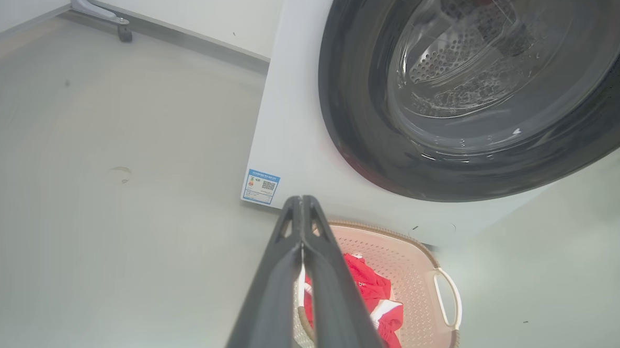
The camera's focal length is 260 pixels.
How far are the basket at (415, 267) and pixel (264, 223) from each other in inches?
14.4 inches.
For this image, determine the depth of pixel (264, 223). (Unit: inches)
25.1 inches.
Which of the two, the basket at (415, 267) or pixel (485, 8), is further from the camera?
The basket at (415, 267).
Give an estimate of the distance between pixel (485, 8) and pixel (584, 158). (Unit: inches)
9.9 inches.
Estimate depth: pixel (72, 190). (Unit: inches)
20.8 inches.
